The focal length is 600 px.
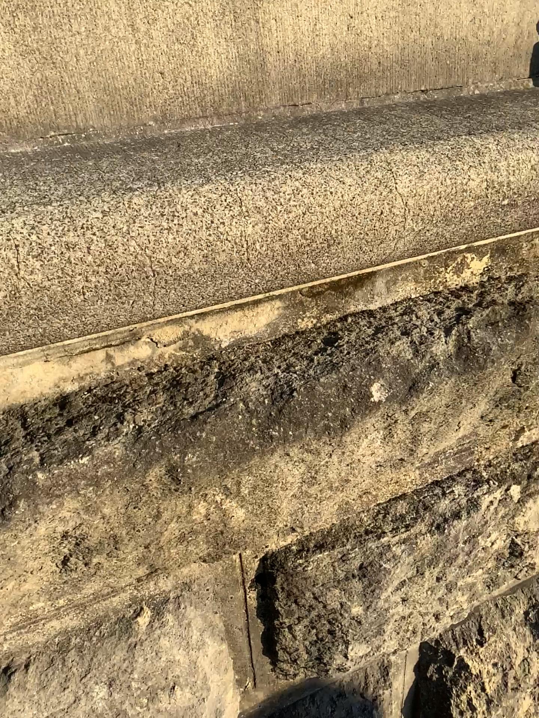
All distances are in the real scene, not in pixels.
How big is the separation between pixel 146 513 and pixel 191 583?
0.32 m

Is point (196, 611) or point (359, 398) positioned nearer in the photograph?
point (359, 398)

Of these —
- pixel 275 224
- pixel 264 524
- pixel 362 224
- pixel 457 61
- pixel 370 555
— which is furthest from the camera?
pixel 370 555

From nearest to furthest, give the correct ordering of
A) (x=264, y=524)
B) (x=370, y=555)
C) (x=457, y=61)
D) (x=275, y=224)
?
1. (x=275, y=224)
2. (x=264, y=524)
3. (x=457, y=61)
4. (x=370, y=555)

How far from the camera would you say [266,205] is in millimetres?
649

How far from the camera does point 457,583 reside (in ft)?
3.93

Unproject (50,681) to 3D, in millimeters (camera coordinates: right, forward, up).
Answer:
(-330, 906, -502)

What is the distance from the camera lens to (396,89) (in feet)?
3.09

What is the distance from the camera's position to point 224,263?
25.5 inches

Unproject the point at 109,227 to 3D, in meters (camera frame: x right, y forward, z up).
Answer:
(-0.16, 0.59, 0.12)

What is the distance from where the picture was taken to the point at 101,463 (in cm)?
67

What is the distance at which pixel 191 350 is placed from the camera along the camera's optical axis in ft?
2.71

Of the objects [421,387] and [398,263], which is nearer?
[421,387]

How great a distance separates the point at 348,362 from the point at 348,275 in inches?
5.9

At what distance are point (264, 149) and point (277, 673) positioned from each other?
3.41 feet

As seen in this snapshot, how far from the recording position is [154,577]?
3.08 feet

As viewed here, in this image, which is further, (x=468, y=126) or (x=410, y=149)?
(x=468, y=126)

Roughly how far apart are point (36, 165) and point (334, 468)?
56cm

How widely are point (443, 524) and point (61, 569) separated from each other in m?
0.70

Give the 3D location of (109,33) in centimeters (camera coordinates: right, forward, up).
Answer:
(-19, 73, 39)

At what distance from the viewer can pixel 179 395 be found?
756 millimetres

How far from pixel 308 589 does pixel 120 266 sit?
2.39ft

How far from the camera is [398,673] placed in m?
1.40
